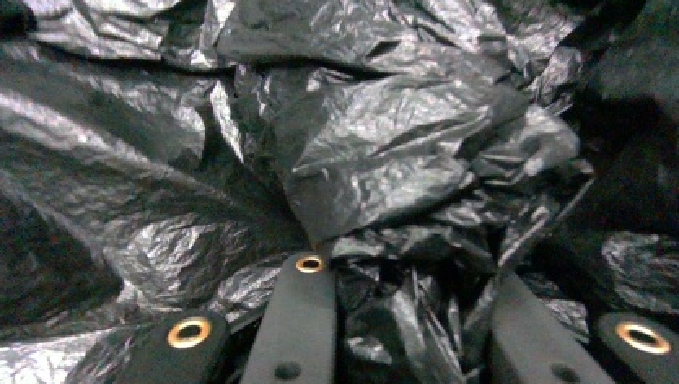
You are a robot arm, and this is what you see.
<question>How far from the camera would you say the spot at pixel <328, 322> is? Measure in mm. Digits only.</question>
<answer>69</answer>
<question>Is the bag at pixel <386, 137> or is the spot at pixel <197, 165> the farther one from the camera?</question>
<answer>spot at pixel <197, 165></answer>
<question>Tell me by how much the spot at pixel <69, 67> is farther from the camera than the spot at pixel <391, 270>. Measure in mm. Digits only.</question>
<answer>109</answer>
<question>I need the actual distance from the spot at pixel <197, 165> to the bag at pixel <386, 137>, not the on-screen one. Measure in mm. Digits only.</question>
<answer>112</answer>
